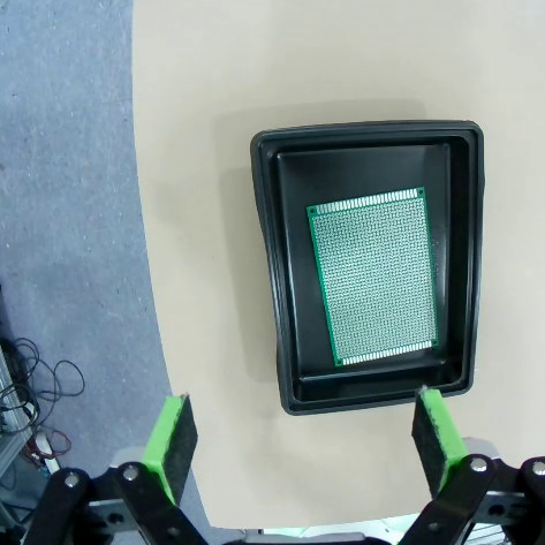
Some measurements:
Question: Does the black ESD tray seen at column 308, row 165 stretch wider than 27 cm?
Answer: no

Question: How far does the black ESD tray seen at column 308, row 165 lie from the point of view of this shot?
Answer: 25.7 cm

